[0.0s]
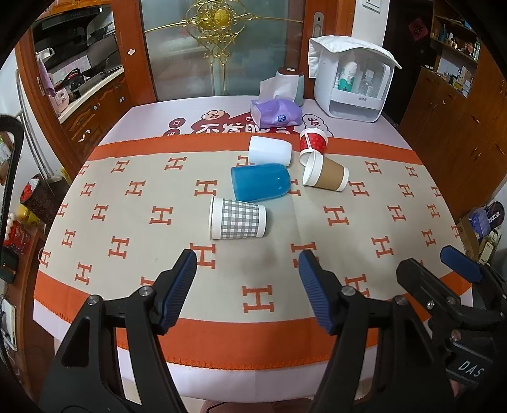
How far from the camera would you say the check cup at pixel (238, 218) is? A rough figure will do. 300 millimeters.
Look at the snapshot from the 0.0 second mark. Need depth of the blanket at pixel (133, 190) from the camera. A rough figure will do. 406 millimeters.
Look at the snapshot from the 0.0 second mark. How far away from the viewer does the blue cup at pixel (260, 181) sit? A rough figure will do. 356 millimeters.
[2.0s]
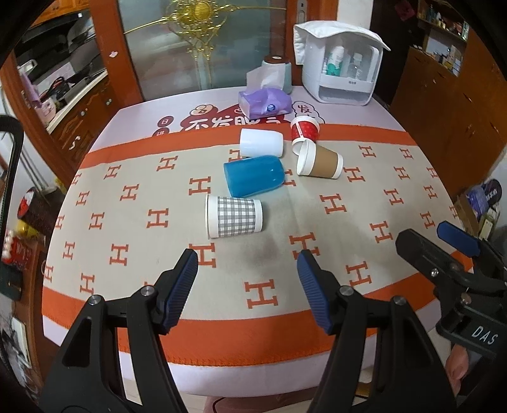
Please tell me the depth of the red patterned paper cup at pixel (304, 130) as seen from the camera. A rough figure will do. 415 millimeters.
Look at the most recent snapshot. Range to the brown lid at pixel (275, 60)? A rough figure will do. 529 millimeters.
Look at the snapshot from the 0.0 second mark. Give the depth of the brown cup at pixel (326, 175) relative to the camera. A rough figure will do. 372 millimeters.
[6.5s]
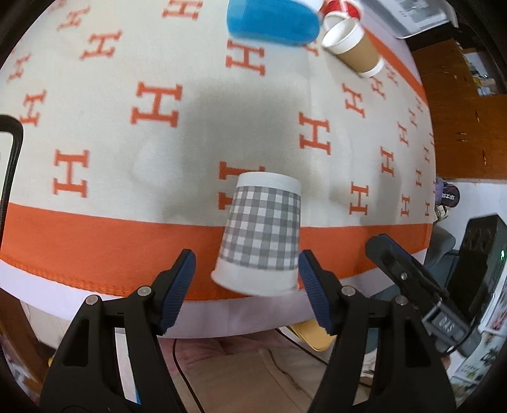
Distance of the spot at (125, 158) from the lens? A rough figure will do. 149 millimeters.
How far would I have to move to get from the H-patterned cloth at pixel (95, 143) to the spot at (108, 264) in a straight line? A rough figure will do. 117 millimeters.
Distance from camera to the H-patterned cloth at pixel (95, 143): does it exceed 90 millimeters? Yes.
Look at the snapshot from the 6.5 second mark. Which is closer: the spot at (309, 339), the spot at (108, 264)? The spot at (108, 264).
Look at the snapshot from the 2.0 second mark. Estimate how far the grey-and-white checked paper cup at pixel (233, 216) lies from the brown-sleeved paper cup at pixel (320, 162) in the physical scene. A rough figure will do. 207 millimeters.
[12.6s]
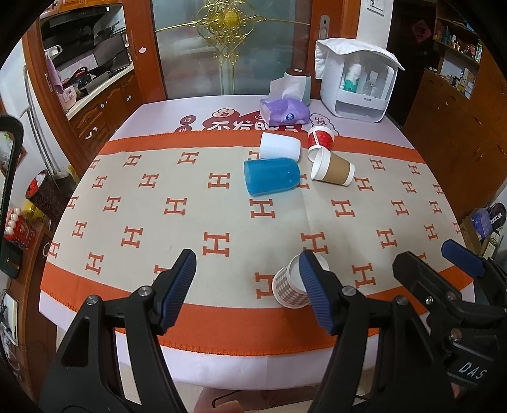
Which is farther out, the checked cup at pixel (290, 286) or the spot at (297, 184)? The spot at (297, 184).
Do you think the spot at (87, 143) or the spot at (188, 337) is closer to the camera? The spot at (188, 337).
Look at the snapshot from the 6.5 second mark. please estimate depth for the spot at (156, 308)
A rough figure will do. 69 millimeters.
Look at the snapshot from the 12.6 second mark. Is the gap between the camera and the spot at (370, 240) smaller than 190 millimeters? No.
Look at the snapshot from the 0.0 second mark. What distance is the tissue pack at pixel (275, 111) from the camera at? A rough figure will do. 527 millimeters.
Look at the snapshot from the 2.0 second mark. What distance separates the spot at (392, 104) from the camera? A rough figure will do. 1754 millimeters.
